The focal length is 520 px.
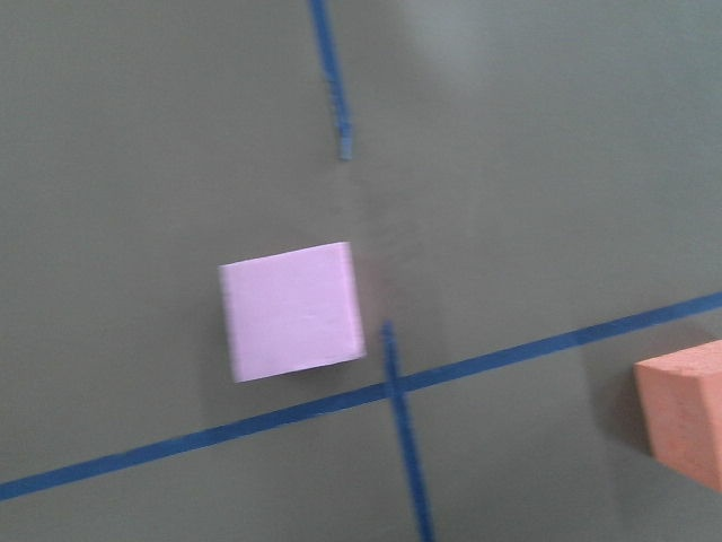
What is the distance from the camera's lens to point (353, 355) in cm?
26.3

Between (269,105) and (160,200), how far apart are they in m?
0.089

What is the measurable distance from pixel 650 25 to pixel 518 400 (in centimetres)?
25.8

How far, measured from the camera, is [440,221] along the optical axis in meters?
0.328

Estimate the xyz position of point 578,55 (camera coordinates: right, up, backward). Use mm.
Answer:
(140, 140, -338)

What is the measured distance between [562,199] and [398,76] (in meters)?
0.130

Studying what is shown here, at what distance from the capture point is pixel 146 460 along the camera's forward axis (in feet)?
1.022

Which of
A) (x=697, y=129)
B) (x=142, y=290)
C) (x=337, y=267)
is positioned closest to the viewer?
(x=337, y=267)

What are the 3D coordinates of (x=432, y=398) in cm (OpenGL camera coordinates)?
(4.4, -7.7, -32.2)

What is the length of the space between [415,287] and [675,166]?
7.32 inches

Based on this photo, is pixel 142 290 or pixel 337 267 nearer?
pixel 337 267

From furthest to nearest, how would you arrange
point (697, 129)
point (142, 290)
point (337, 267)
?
point (697, 129) > point (142, 290) > point (337, 267)

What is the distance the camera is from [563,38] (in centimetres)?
33.8

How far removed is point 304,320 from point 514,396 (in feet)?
0.486

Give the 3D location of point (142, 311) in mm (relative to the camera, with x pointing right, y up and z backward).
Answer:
(-132, -23, -316)

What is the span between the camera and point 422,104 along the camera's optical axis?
13.04 inches

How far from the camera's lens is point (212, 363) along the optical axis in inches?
12.47

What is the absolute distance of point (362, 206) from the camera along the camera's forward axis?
1.070 feet

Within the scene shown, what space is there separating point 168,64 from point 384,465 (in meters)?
0.280

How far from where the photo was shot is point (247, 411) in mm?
316

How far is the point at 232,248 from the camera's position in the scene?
0.321 metres

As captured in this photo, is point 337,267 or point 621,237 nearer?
point 337,267
